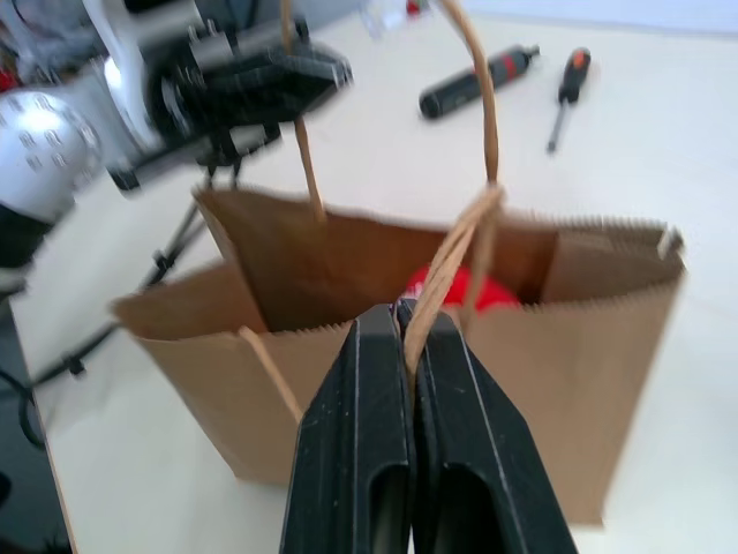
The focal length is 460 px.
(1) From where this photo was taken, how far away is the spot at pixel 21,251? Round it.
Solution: 10 inches
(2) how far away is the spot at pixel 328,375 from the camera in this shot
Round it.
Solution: 3 inches
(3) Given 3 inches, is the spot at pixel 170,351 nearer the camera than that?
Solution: no
